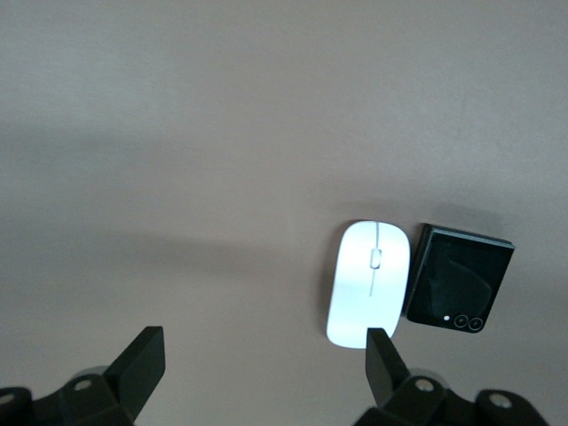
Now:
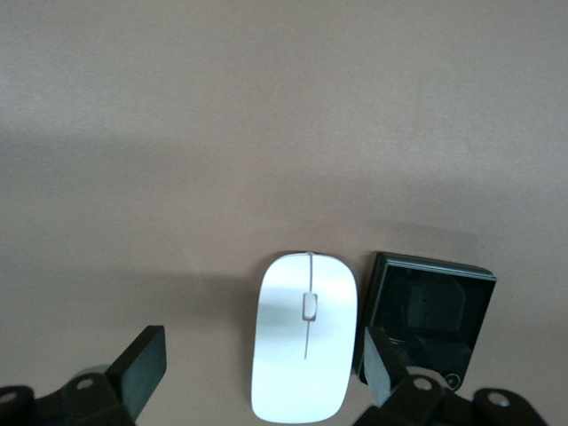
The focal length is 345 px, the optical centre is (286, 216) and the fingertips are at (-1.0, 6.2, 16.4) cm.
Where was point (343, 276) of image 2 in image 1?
[400, 238]
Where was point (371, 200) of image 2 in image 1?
[422, 184]
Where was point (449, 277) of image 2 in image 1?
[479, 243]
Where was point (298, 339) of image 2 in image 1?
[366, 281]
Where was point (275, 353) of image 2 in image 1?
[349, 290]
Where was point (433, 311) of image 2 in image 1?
[465, 267]
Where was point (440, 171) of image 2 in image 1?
[476, 165]
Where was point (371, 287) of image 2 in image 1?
[419, 248]
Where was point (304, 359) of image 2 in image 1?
[370, 296]
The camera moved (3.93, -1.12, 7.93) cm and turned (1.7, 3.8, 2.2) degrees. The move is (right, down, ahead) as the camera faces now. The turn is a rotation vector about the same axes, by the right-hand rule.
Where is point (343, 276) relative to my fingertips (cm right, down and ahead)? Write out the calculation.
Same point in image 1: (400, 238)
Lens distortion: small
Without the rotation = (400, 238) rotated by (-1.7, -3.8, -2.2) degrees = (376, 244)
Parallax in x = 376 - 343 = 33 px
Pixels from centre = 376 - 286 = 90 px
Depth = (focal length · move right - pixels from centre · move ahead) / parallax = (345 · 3.93 - 90 · 7.93) / 33 = (1355.85 - 713.7) / 33 = 642.15 / 33 = 19.5 cm
Right of the camera = (x - centre x) · depth / focal length = (343 - 286) · 19.5 / 345 = 3.2 cm
Down from the camera = (y - centre y) · depth / focal length = (276 - 216) · 19.5 / 345 = 3.4 cm
From the fingertips = (right, down, depth) - fingertips = (3.2, 3.4, 19.5) - (-1.0, 6.2, 16.4) = (4.2, -2.8, 3.1) cm
Between the fingers? no
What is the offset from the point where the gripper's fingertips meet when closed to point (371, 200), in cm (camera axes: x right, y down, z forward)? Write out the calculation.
Same point in image 1: (422, 184)
Lens distortion: small
Without the rotation = (422, 184) rotated by (-1.7, -3.8, -2.2) degrees = (395, 190)
Parallax in x = 395 - 371 = 24 px
Pixels from centre = 395 - 286 = 109 px
Depth = (focal length · move right - pixels from centre · move ahead) / parallax = (345 · 3.93 - 109 · 7.93) / 24 = (1355.85 - 864.37) / 24 = 491.48 / 24 = 20.5 cm
Right of the camera = (x - centre x) · depth / focal length = (371 - 286) · 20.5 / 345 = 5.1 cm
Down from the camera = (y - centre y) · depth / focal length = (200 - 216) · 20.5 / 345 = -1.0 cm
From the fingertips = (right, down, depth) - fingertips = (5.1, -1.0, 20.5) - (-1.0, 6.2, 16.4) = (6.1, -7.2, 4.1) cm
Between the fingers? no
